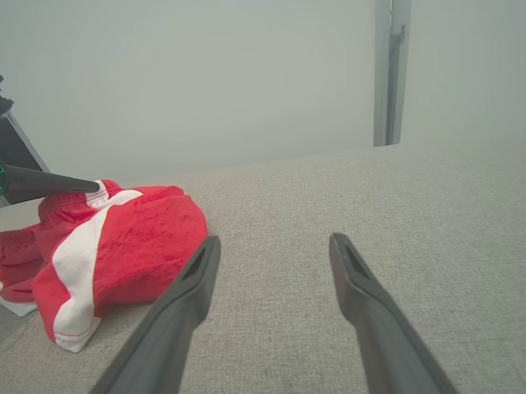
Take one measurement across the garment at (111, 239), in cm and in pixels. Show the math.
True size ≈ 18.2 cm
Edge pixels: (12, 311), (181, 190)
Size in pixels = √((181 − 12)² + (311 − 190)²) = 208 px
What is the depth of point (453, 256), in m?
0.201
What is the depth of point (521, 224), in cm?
21.6
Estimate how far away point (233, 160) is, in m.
0.731
